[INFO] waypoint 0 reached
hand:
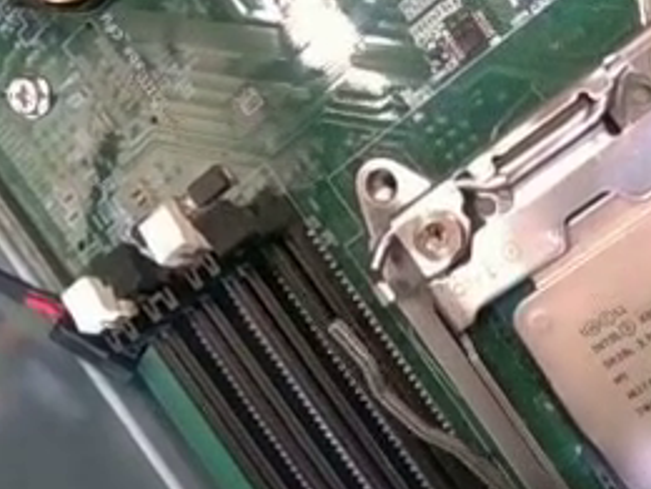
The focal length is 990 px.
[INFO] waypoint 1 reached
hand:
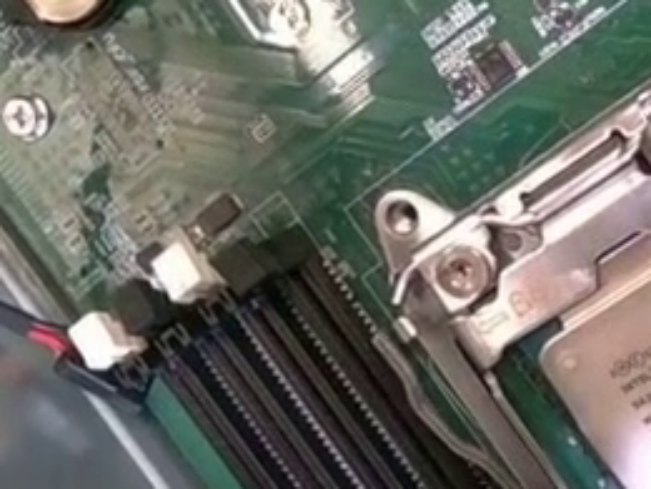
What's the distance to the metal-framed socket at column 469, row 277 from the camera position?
15.4 centimetres
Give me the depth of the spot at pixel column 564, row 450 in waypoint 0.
15.9 centimetres
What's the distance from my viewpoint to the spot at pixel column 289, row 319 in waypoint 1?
16.9 centimetres
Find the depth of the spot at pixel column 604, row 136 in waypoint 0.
14.6 centimetres
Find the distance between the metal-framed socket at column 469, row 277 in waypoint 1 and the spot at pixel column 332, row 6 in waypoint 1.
4.8 centimetres
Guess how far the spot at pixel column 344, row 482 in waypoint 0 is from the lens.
17.7 centimetres
